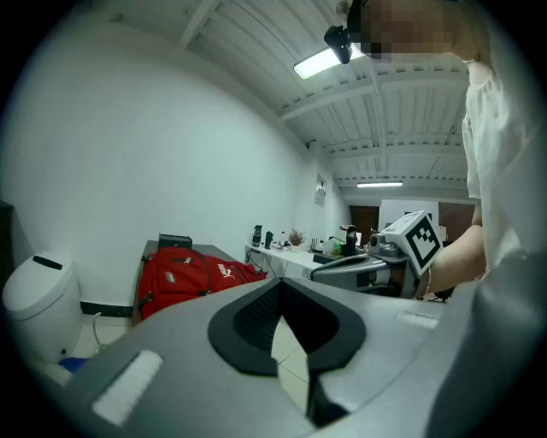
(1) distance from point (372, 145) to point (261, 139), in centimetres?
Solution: About 222.8 cm
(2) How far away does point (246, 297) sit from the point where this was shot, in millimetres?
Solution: About 72 mm
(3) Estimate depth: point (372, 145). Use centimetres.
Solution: About 202.7 cm
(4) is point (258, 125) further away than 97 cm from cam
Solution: Yes
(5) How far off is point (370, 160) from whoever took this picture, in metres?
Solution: About 2.495 m
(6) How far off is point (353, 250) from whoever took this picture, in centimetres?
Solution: About 182.5 cm
